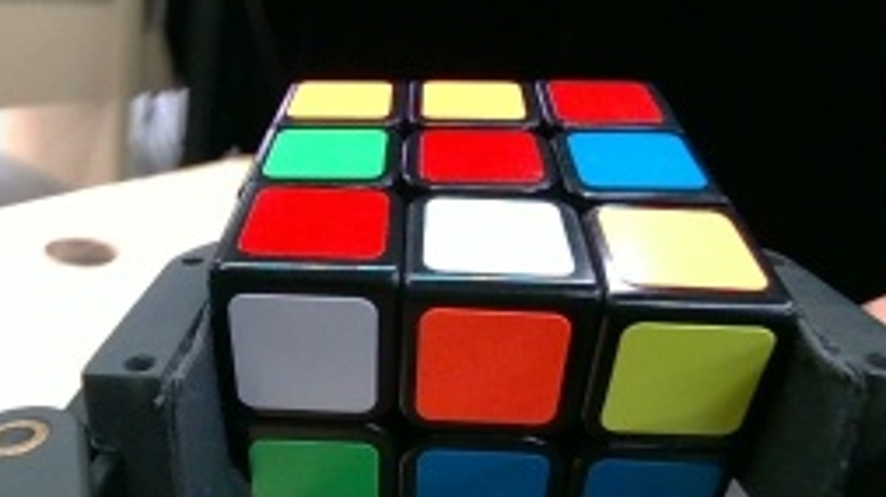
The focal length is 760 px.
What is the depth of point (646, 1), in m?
1.116
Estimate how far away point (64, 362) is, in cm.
39.5
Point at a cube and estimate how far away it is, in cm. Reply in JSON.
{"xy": [495, 369], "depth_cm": 8.5}
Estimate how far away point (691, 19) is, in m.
1.087
